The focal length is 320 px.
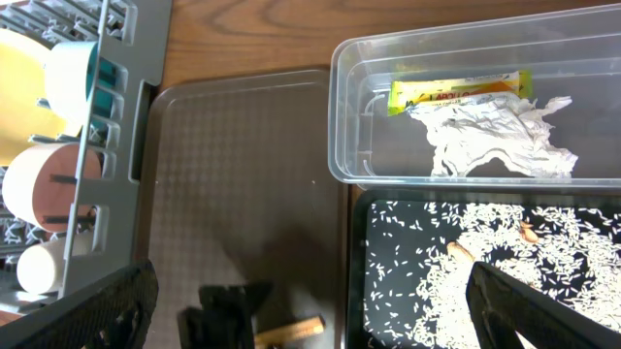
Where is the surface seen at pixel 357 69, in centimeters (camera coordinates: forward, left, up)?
(31.3, -5.0, 10.3)

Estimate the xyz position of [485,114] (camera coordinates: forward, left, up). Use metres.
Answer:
(0.307, -0.175, 0.057)

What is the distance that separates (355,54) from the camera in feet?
0.965

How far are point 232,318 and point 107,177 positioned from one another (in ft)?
0.855

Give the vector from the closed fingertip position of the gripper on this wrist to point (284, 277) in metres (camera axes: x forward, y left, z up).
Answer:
(0.278, 0.027, -0.089)

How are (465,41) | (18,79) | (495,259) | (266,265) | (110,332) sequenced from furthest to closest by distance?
(18,79) → (266,265) → (495,259) → (465,41) → (110,332)

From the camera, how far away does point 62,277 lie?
36.3 cm

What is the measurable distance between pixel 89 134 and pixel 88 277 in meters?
0.175

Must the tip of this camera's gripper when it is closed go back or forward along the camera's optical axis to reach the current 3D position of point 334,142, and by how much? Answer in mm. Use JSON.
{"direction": "forward", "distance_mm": 175}

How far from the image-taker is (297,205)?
38.2 cm

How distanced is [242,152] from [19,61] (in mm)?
343

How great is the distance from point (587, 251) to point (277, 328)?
1.057 ft

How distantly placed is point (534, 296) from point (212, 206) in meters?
0.390

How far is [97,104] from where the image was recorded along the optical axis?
15.47 inches

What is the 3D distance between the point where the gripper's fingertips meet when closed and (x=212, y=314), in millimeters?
231

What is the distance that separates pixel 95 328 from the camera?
0.229 feet

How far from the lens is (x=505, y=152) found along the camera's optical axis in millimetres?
304

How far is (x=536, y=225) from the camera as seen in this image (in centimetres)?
30.3

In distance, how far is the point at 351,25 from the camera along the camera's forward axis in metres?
0.397

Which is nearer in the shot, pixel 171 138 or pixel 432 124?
pixel 432 124

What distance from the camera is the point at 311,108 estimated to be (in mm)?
394

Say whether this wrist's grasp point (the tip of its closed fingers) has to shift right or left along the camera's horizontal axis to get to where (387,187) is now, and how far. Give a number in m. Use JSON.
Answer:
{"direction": "right", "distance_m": 0.087}

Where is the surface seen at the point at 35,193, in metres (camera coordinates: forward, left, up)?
(0.345, 0.301, -0.022)

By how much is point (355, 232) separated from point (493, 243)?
138 millimetres

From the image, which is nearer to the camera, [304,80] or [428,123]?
[428,123]

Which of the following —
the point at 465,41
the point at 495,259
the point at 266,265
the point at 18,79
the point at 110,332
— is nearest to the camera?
the point at 110,332

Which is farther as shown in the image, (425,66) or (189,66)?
(189,66)
